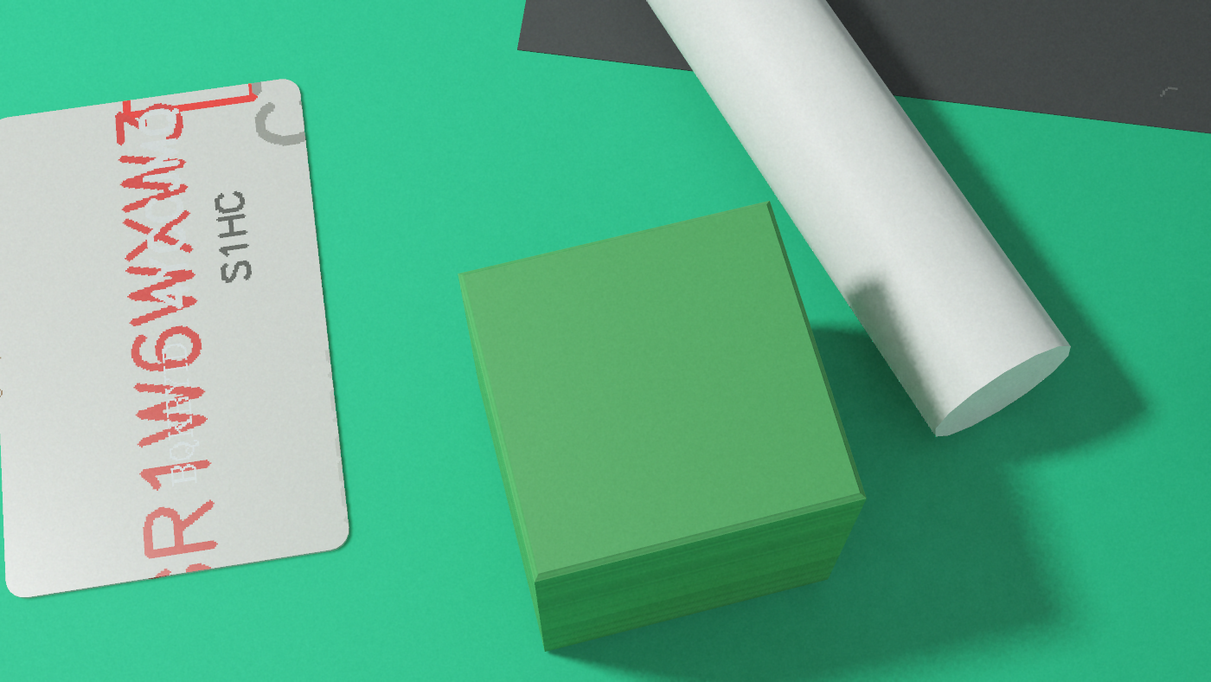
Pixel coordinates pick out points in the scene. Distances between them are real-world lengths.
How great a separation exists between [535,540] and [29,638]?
0.092 m

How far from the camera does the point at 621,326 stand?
24.5 centimetres

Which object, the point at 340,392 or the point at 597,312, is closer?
the point at 597,312

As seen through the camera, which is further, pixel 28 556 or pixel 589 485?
pixel 28 556

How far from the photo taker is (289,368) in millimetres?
290

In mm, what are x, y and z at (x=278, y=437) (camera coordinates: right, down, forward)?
(-53, 16, 286)

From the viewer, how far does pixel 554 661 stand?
273 mm

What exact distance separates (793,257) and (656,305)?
0.194 ft

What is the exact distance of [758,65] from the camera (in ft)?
0.937

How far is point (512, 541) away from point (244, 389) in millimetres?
51

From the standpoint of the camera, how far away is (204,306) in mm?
294

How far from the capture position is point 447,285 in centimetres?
29.7

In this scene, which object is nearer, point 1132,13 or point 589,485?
point 589,485

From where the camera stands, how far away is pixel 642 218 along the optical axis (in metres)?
0.301

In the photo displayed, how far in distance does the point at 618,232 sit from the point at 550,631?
74 millimetres

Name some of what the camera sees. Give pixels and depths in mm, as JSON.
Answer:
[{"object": "block", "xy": [661, 423], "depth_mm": 239}]

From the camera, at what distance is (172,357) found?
0.955 feet

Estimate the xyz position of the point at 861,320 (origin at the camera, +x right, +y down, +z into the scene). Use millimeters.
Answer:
(41, -3, 283)
